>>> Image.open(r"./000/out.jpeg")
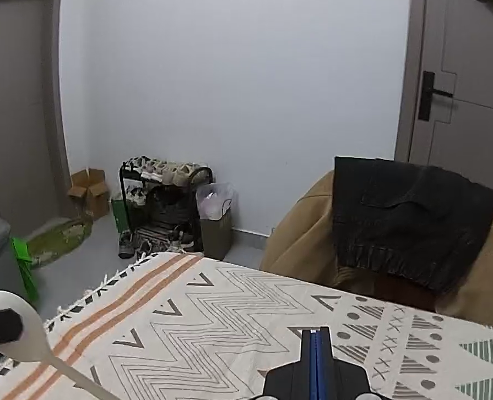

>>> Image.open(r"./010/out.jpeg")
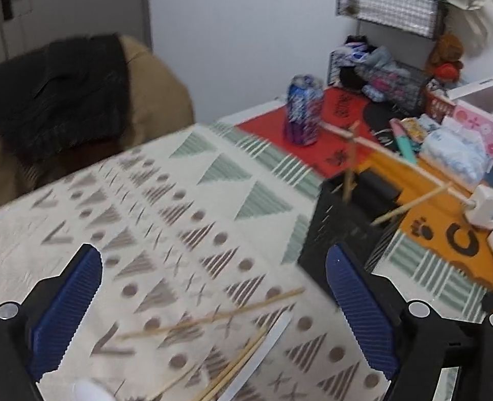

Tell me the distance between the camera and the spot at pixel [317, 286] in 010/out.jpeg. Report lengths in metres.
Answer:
About 0.33 m.
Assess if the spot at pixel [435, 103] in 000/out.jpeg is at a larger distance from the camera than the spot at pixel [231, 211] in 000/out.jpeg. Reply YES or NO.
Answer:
NO
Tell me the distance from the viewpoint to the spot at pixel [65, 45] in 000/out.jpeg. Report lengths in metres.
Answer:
It's about 2.31 m away.
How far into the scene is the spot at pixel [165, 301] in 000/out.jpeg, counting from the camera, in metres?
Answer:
The camera is 0.50 m from the spot at pixel [165, 301] in 000/out.jpeg.
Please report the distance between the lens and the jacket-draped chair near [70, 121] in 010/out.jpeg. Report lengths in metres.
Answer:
The jacket-draped chair near [70, 121] in 010/out.jpeg sits about 0.46 m away.
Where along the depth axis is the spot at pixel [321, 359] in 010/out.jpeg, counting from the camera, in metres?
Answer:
Roughly 0.27 m from the viewpoint.
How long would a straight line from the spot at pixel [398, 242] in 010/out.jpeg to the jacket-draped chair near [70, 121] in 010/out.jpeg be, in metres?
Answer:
About 0.54 m.
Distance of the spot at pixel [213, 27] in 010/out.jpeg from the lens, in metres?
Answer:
Roughly 1.19 m.
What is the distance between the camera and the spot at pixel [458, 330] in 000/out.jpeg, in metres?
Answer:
The camera is 0.39 m from the spot at pixel [458, 330] in 000/out.jpeg.
